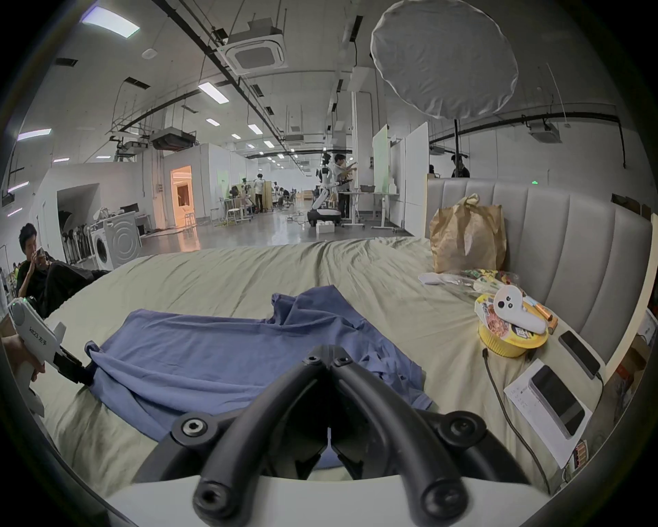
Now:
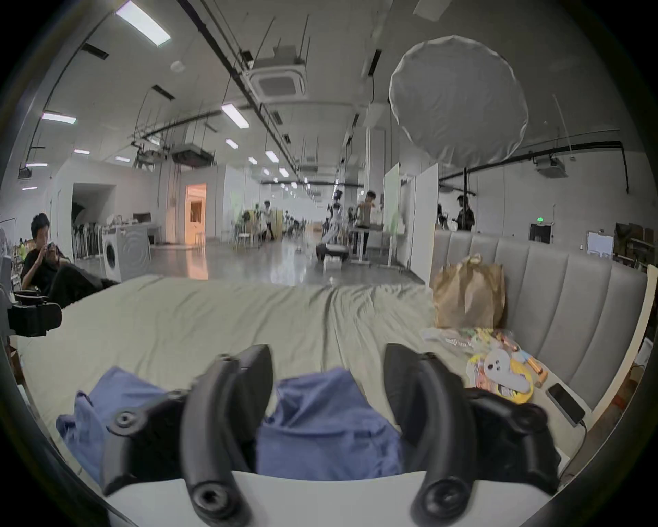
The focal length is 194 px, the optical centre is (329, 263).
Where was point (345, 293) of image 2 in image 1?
[337, 246]
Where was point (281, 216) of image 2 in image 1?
[270, 187]
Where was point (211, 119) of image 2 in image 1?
[189, 100]
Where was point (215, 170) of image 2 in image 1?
[198, 150]
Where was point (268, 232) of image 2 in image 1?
[258, 204]
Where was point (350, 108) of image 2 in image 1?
[332, 74]
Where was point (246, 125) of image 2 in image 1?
[225, 100]
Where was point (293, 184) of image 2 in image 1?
[280, 155]
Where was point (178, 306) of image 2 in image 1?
[167, 277]
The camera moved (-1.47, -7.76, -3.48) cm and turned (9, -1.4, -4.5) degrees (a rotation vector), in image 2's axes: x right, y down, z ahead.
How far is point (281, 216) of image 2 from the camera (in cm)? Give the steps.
Match in image 1: (270, 187)
Lens distortion: small
Without the rotation = (270, 187) rotated by (-9, 1.4, 4.5) degrees = (282, 217)
Disparity in x = 282 - 281 = 1 px, too small to triangulate
Depth by eye ≈ 684.0 cm
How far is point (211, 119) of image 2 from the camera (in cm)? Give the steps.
Match in image 1: (189, 100)
Lens distortion: too large to triangulate
Depth by eye ≈ 456.5 cm
